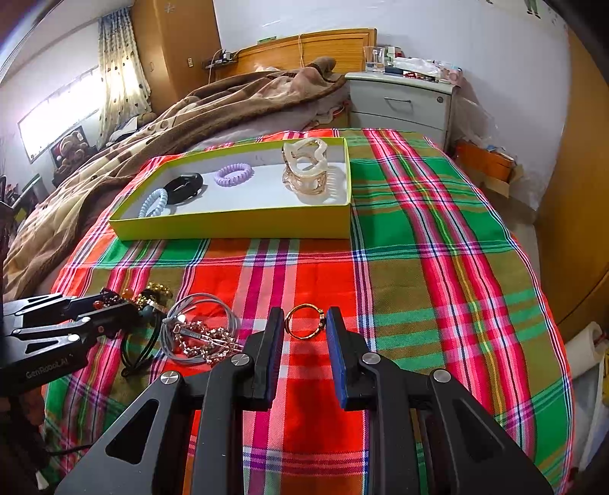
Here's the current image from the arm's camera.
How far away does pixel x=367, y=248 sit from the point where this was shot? 17.7 cm
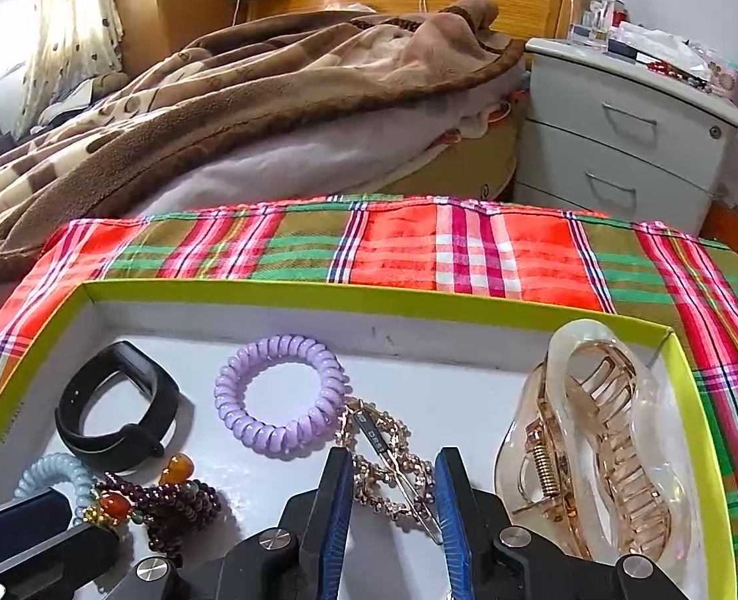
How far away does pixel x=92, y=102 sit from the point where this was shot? 157.7 cm
